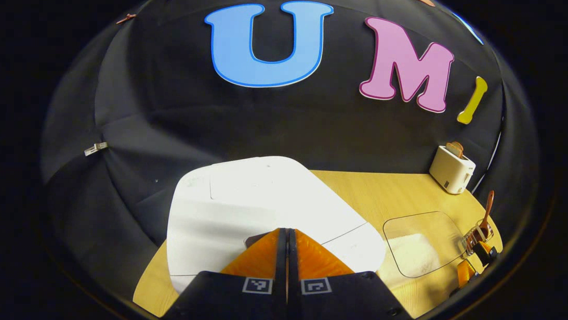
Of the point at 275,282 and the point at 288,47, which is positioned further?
the point at 288,47

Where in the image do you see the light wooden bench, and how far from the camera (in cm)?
(387, 189), 51.6 cm

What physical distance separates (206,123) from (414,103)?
2.182 feet

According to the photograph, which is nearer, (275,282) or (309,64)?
(275,282)

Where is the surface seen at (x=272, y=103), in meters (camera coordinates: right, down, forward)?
(-0.033, -0.175, 0.428)

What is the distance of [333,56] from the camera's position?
0.32 meters

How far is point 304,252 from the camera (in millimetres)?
100

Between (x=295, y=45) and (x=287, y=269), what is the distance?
44.9 cm

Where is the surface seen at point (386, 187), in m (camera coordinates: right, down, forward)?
(0.382, 0.116, 0.526)

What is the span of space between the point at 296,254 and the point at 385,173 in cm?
65.9

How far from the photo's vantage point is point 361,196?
0.49 m

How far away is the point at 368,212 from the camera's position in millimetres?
433

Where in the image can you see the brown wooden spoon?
(488, 206)

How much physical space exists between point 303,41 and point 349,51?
0.379ft

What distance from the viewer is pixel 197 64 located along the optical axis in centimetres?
34.3

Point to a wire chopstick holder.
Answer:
(477, 236)

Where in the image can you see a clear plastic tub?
(421, 241)

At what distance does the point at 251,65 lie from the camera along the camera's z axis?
34.8cm

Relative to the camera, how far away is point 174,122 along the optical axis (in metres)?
0.47

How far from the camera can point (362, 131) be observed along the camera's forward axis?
47.5cm

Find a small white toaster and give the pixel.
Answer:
(452, 168)

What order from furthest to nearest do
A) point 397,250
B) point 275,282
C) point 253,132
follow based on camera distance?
point 253,132 → point 397,250 → point 275,282
